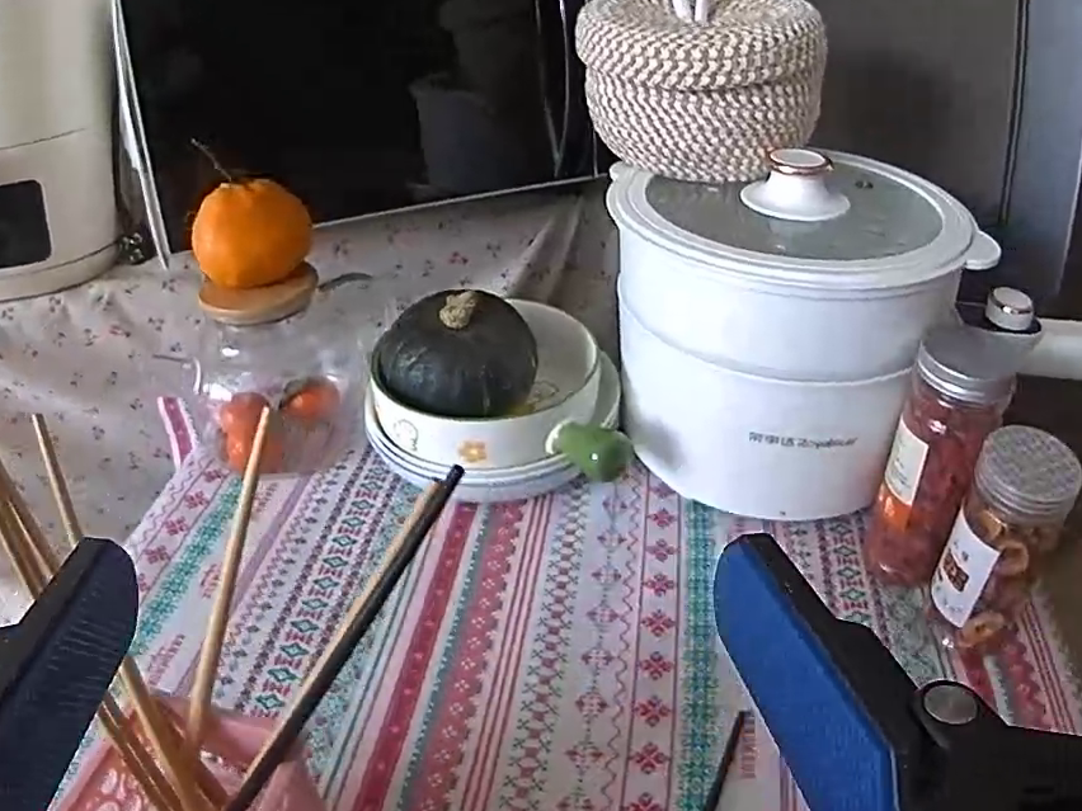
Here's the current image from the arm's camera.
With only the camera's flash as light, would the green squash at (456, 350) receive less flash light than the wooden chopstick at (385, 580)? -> Yes.
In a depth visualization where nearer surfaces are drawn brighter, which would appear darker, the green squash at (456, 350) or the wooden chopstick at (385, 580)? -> The green squash.
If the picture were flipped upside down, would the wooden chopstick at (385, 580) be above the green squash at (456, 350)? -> Yes.
